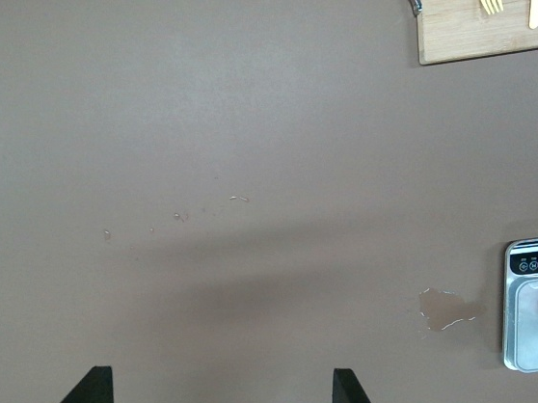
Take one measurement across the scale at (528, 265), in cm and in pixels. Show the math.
Actual size ≈ 19.5 cm
Opposite edges: (528, 240), (528, 372)
Size in the image = 372 - 240 = 132 px
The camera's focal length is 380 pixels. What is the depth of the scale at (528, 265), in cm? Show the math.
Depth = focal length × actual size / size in the image = 380 × 19.5 / 132 = 56.1 cm
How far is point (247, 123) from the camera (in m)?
0.500
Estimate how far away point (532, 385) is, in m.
0.587
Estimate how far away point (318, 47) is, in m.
0.480
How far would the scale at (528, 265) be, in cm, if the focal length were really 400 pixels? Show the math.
Depth = focal length × actual size / size in the image = 400 × 19.5 / 132 = 59.1 cm
